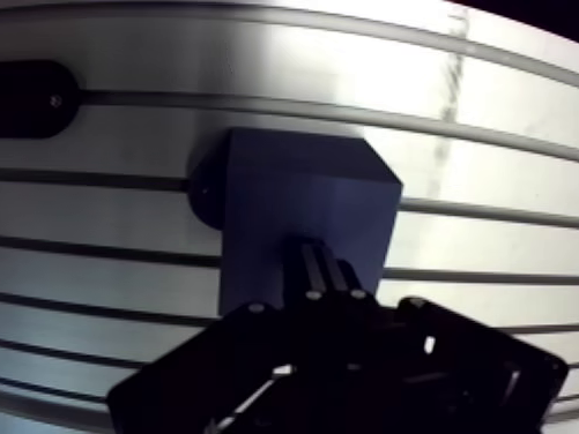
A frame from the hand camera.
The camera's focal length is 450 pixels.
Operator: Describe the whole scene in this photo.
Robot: A black gripper reaches in from the bottom of the view, over a dark blue block. Behind them is a pale, shiny metallic surface crossed by long parallel grooves or bars. A dark rounded piece with a small screw-like spot sits at the left edge.
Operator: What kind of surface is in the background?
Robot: A shiny, silvery surface with parallel lines
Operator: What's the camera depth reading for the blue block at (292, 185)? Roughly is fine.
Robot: 18 centimetres.
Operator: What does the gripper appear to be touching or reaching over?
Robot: A dark blue block
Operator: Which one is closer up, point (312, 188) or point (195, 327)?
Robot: Point (312, 188).
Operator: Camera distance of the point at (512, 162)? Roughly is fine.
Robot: 26 centimetres.
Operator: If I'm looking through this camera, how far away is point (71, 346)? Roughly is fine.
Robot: 30 centimetres.
